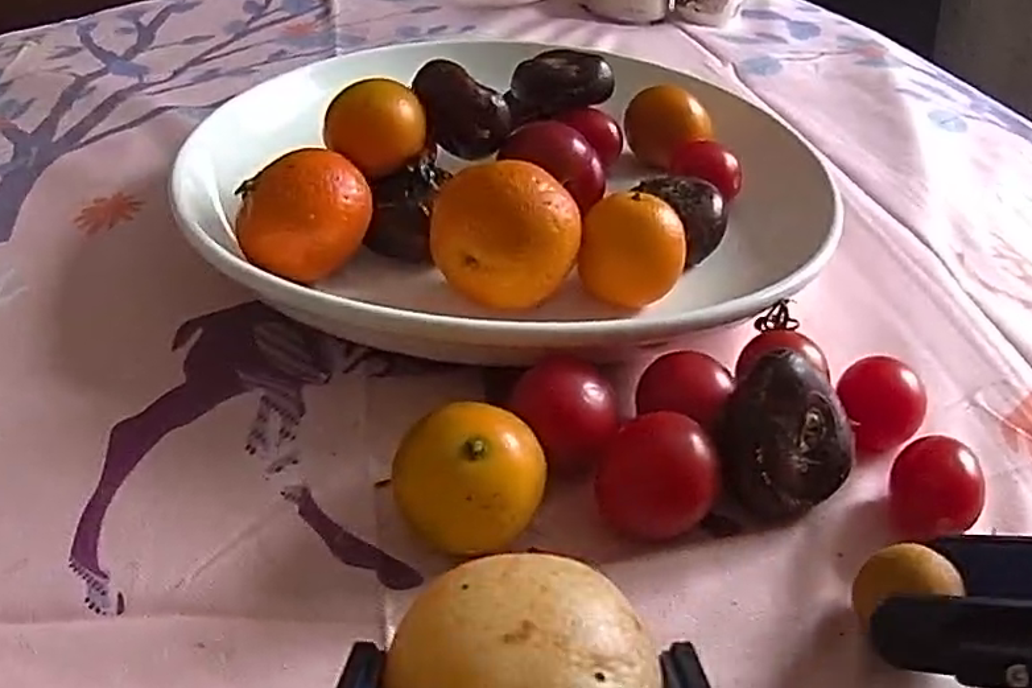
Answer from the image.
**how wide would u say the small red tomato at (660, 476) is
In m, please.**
A gripper closing on the small red tomato at (660, 476) needs an opening of about 0.030 metres.

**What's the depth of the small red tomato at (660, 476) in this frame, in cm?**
From where the picture was taken, the small red tomato at (660, 476) is about 19.3 centimetres away.

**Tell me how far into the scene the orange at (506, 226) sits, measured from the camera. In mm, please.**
Looking through the camera, the orange at (506, 226) is about 229 millimetres away.

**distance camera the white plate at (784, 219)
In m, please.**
From the viewpoint of this photo, the white plate at (784, 219) is 0.295 metres away.

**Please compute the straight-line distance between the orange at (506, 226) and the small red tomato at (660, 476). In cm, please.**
Between the orange at (506, 226) and the small red tomato at (660, 476), the distance is 8.9 centimetres.

